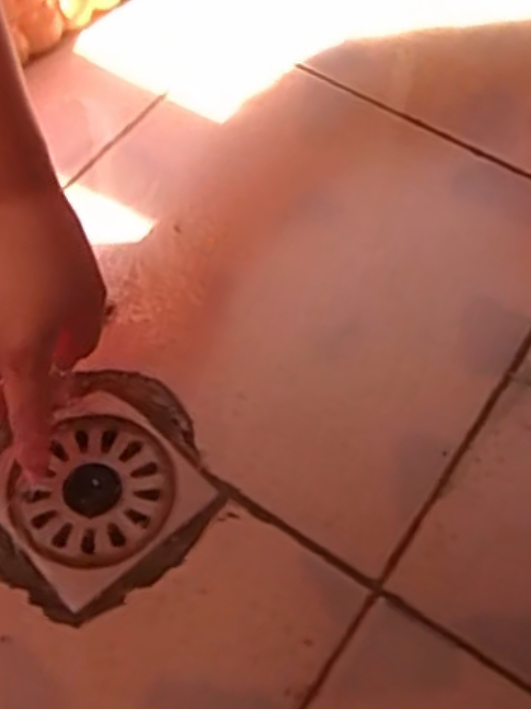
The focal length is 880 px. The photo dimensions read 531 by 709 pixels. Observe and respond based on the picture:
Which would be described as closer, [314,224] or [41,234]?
[41,234]

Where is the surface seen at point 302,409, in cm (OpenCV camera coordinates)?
(2.1, 3.1, 50.2)

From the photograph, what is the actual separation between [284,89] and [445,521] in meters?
0.327

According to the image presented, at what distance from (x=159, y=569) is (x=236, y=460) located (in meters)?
0.072

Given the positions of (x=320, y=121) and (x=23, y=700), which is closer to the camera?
(x=23, y=700)

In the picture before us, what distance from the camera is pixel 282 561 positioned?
456 mm

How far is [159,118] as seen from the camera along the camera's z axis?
61.0 cm

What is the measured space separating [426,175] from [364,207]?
0.051m

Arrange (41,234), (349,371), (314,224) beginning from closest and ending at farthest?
(41,234)
(349,371)
(314,224)

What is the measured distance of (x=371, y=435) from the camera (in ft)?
1.631

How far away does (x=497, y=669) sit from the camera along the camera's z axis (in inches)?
17.00

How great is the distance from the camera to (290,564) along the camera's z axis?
0.456 m

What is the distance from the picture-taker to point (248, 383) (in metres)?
0.504

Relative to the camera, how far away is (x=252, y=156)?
59.3 centimetres

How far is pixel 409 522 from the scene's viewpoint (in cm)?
46.7

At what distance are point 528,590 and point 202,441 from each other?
0.184m

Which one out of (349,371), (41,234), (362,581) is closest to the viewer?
(41,234)

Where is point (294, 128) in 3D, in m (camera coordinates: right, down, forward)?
(0.020, -0.155, 0.608)

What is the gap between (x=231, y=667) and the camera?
0.426 m

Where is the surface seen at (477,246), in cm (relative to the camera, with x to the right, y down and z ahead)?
(13.4, -6.9, 57.1)

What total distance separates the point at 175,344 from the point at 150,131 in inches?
6.77

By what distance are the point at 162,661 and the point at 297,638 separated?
0.221 ft
